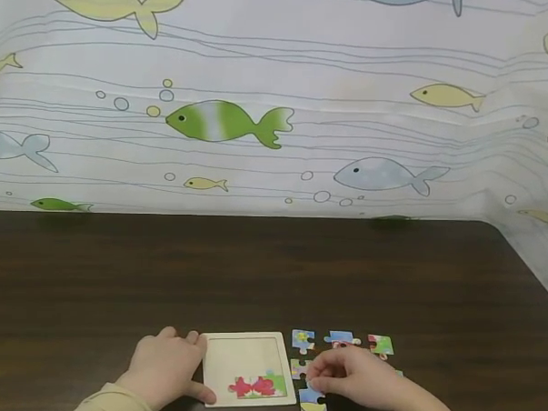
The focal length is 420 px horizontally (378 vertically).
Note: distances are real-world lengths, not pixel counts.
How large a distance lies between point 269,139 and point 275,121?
31 mm

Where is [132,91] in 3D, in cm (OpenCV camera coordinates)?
(-18.5, -16.5, 54.6)

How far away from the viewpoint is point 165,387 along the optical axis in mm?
387

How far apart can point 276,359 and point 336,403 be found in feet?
0.30

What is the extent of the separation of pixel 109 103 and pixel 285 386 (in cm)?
46.4

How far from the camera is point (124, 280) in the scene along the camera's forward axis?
1.915ft

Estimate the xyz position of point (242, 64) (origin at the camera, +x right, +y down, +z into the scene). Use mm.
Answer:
(-43, -194, 550)

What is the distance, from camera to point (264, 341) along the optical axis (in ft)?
1.82

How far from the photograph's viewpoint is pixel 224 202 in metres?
0.71

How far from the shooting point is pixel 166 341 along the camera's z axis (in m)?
0.45

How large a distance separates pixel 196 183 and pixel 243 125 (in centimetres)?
13.5

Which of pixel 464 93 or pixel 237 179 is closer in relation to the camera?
pixel 464 93

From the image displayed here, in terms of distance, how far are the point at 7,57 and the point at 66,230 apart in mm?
309

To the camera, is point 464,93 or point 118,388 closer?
point 118,388

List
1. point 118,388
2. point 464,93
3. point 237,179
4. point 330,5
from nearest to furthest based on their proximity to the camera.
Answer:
point 118,388, point 330,5, point 464,93, point 237,179

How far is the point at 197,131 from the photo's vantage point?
0.60 m

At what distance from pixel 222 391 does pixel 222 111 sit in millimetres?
404

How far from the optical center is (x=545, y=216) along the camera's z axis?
0.75m

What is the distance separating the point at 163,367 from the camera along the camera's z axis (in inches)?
15.93

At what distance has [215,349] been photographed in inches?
20.91

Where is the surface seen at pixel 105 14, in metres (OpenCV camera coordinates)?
(-0.192, -0.239, 0.480)

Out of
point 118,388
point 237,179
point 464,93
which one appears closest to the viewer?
point 118,388
